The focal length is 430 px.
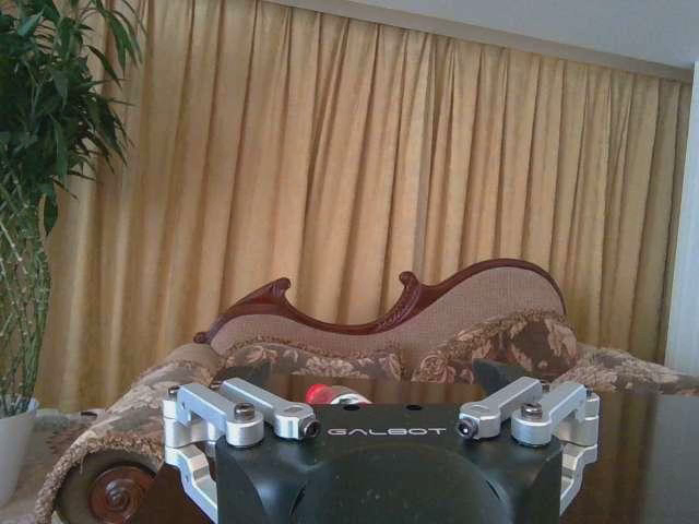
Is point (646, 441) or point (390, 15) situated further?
point (390, 15)

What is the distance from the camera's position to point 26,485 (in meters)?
1.698

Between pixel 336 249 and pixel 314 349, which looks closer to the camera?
pixel 314 349

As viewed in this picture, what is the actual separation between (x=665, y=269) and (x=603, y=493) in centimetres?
294.0

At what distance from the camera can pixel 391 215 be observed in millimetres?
2471

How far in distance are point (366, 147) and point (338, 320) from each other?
0.990 meters

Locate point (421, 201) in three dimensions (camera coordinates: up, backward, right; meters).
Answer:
(0.382, -2.475, 0.404)

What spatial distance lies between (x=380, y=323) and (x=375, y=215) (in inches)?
29.82

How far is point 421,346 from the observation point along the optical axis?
6.031 ft

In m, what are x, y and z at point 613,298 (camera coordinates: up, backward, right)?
(-0.199, -2.777, 1.705)

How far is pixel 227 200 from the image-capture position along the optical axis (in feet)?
7.601

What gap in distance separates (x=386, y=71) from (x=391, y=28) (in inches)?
9.69

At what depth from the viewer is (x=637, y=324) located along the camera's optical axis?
9.159 feet

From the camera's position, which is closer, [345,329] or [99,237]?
[345,329]

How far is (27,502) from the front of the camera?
156.7cm

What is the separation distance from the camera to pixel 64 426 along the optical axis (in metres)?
2.190

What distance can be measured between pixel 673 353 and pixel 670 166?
4.185 ft

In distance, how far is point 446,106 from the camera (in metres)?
2.530

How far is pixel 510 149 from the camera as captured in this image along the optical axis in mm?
2617

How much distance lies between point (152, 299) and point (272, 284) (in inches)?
33.39

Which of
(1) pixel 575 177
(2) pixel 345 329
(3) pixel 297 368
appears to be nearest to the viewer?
(3) pixel 297 368

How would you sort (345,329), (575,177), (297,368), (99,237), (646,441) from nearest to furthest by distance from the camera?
(646,441)
(297,368)
(345,329)
(99,237)
(575,177)

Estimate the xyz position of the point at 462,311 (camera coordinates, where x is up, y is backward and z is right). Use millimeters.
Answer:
(-196, -1929, 501)
